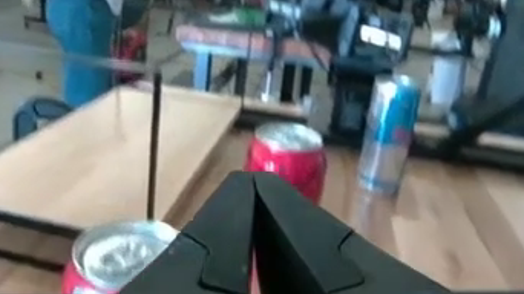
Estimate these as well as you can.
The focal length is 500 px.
Operator: Relative to the gripper, where exactly is the Fanta can seen at (117, 258): left/right, above/below, ahead/behind?
Robot: left: 5.1cm, down: 8.3cm and forward: 8.8cm
